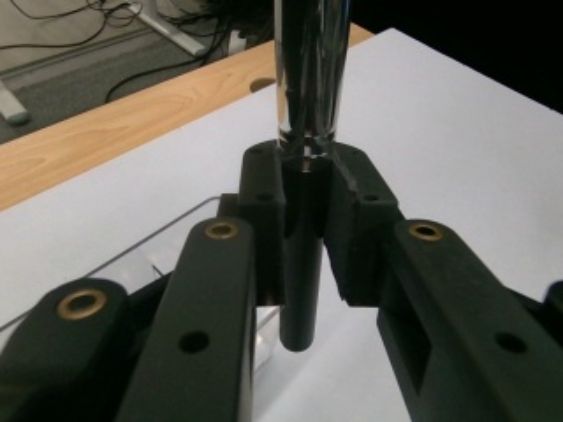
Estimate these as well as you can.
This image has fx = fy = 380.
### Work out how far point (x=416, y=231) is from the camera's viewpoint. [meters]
0.081

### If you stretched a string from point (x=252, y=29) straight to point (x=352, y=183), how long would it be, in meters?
1.915

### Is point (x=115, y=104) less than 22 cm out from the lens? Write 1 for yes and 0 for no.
0

